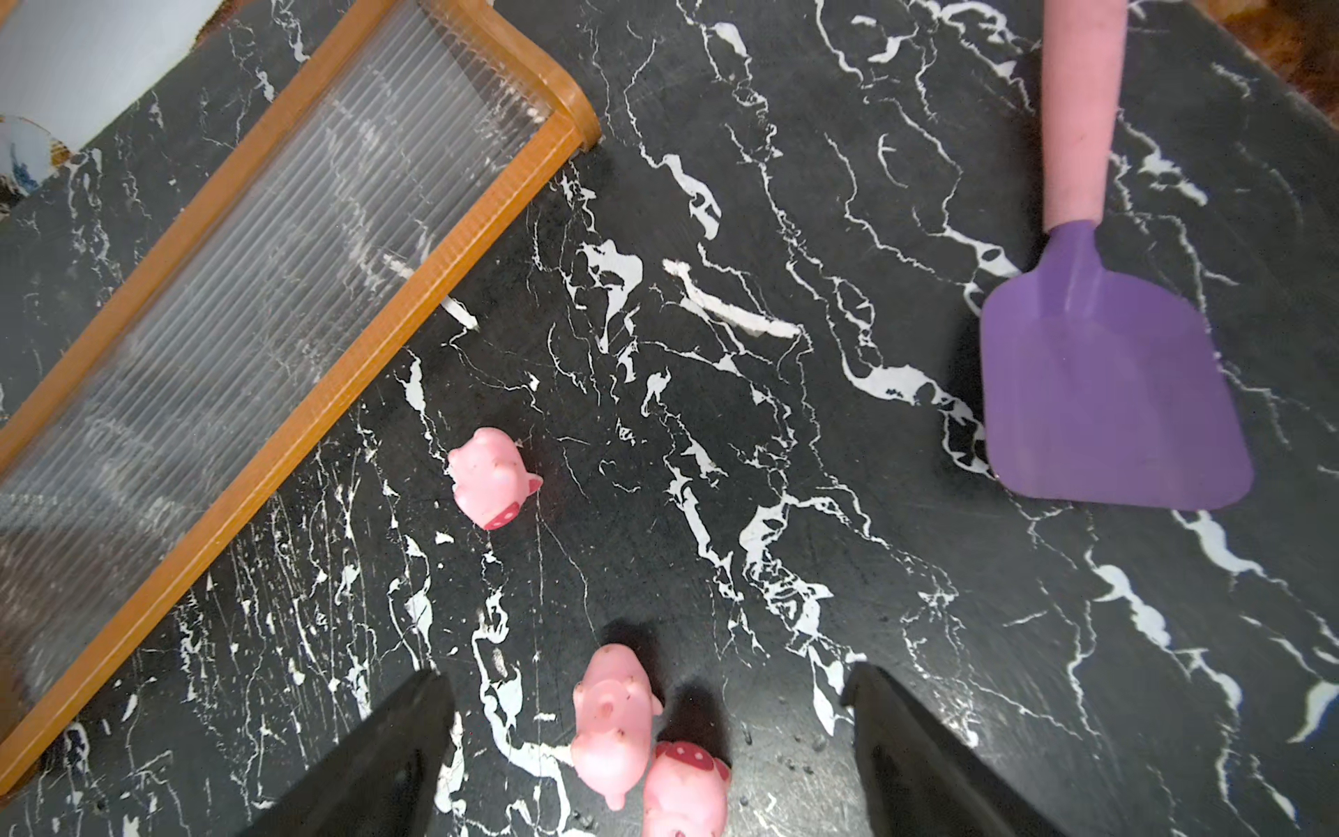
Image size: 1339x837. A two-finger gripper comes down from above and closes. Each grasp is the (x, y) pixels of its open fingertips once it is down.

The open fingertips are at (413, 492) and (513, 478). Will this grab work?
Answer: No

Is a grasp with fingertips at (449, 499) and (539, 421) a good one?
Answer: Yes

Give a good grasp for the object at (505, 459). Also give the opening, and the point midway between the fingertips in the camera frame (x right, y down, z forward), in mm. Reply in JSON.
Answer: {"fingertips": [[456, 540], [561, 425]], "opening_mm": 74, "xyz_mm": [-69, 27, 229]}

